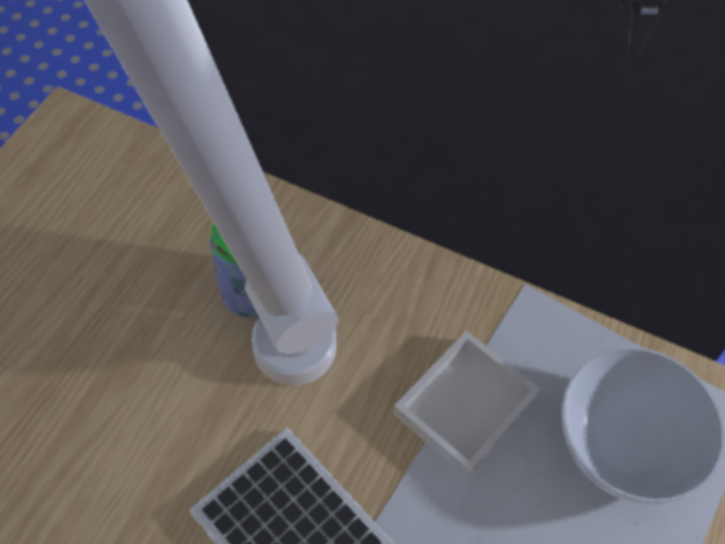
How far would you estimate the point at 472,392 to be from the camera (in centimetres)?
102.6

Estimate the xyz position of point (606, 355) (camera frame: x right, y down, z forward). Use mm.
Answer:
(264, 90, 985)

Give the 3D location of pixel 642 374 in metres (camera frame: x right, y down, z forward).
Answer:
(0.310, 0.114, 1.008)

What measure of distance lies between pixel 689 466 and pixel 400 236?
16.69 inches

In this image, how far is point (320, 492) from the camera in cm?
95.0

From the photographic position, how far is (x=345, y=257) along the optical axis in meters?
1.12

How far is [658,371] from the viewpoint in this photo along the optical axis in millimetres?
999

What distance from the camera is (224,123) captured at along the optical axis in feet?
2.11

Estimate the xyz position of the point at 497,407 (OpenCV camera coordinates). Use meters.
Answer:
(0.150, 0.150, 1.017)

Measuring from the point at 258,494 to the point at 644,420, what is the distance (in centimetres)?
42.7

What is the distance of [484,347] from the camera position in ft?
3.38

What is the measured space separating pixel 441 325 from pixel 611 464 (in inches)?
9.54

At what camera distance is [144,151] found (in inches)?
46.98

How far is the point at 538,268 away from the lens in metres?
1.61

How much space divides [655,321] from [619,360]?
0.62m

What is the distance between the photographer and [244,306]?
3.418 feet
